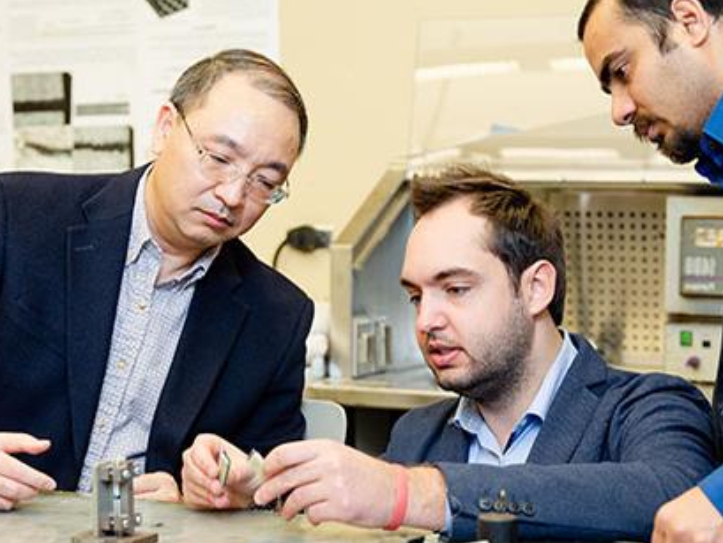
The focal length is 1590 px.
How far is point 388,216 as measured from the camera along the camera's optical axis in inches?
112

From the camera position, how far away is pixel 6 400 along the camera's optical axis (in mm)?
1963

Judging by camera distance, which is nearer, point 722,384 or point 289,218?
point 722,384

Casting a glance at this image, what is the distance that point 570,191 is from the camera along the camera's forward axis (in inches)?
116

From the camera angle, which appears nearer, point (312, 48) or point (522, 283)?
point (522, 283)

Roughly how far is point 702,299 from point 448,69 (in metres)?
0.70

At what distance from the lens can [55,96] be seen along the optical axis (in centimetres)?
352

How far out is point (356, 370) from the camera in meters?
2.81

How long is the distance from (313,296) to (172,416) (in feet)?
4.40

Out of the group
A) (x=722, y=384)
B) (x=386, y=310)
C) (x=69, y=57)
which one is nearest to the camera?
(x=722, y=384)

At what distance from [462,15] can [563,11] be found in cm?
21

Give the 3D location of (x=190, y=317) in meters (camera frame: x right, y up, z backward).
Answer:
(-0.21, -0.06, -1.98)

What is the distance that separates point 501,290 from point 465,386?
123 millimetres

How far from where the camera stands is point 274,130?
188cm

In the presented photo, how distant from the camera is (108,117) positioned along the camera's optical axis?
136 inches

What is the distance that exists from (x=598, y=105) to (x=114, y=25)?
3.72ft

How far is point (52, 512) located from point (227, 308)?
51cm

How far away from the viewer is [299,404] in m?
2.05

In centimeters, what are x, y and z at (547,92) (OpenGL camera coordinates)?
(35, 33, -296)

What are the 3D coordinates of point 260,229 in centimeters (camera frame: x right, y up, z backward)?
(-21, 9, -332)

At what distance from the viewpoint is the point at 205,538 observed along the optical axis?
4.58ft

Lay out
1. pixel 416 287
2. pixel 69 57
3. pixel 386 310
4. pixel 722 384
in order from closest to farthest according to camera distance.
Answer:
1. pixel 722 384
2. pixel 416 287
3. pixel 386 310
4. pixel 69 57

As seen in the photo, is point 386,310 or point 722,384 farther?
point 386,310
